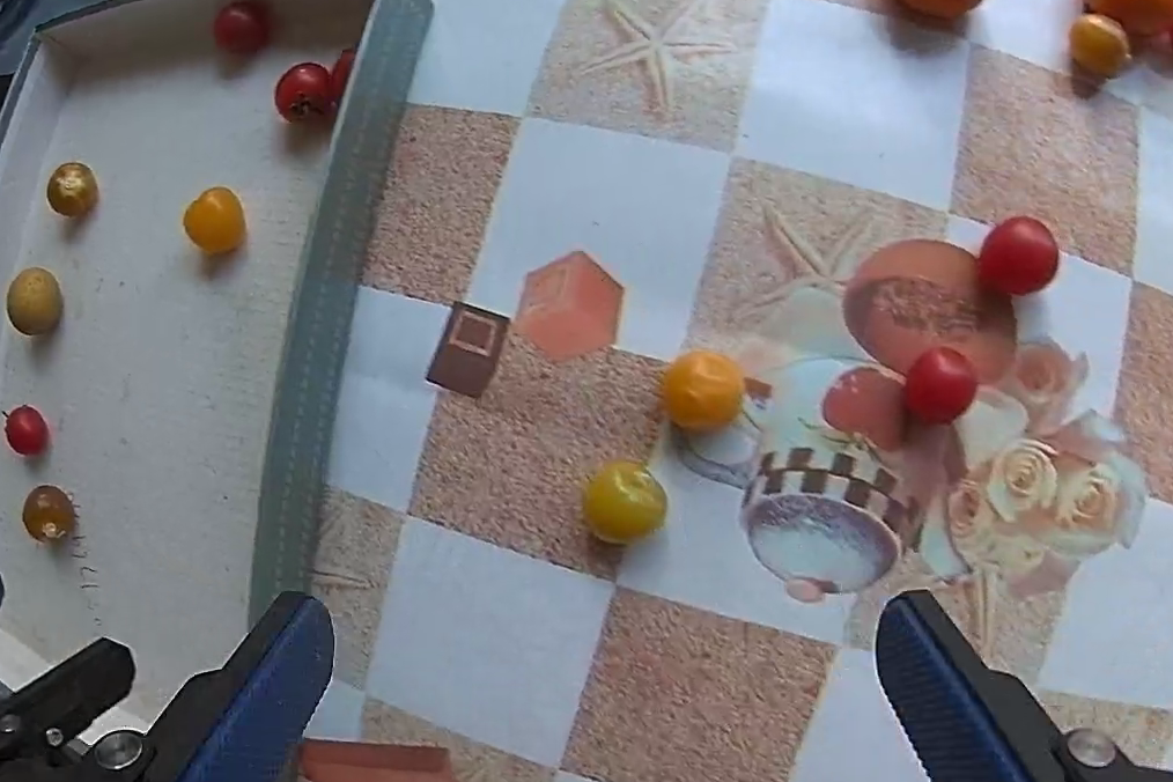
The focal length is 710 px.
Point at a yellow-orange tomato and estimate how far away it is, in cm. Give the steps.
Pixel: (700, 390)
Opposite edges: (661, 390), (744, 390)
Size in the image = 744 - 661 = 83 px
True size ~ 2.1 cm
Depth = focal length * true size / size in the image = 710 * 2.1 / 83 = 18.0 cm
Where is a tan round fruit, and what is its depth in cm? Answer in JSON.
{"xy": [31, 301], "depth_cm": 21.4}
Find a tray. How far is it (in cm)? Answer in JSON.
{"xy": [186, 380], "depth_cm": 21.9}
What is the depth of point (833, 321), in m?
0.189
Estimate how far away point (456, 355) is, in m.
0.208
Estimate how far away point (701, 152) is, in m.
0.199
